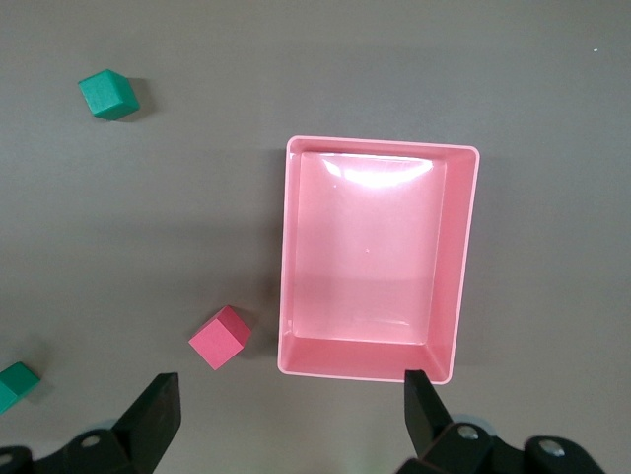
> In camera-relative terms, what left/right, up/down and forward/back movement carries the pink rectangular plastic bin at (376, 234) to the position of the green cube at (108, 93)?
37.8 cm to the left, then 19.4 cm up, then 6.6 cm back.
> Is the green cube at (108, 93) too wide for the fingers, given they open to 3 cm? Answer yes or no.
Yes.
